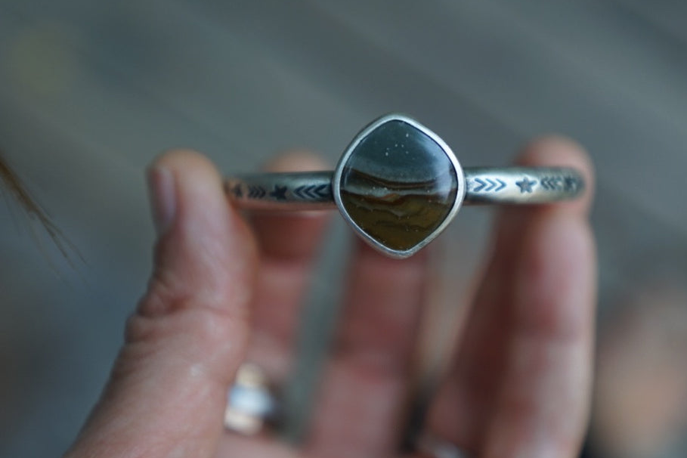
### Does the bezel setting fit in 0.9 centimeters of space side to side?
no

### Looking at this photo, what's the depth of the jasper stone?
Around 20.3 centimeters.

### Jaw opening for the jasper stone?
My estimate is 1.9 centimeters.

### Not the pixel distance, the real one: how far is the jasper stone located at (398, 184) from the bezel setting located at (388, 154)?
I get 0.5 centimeters.

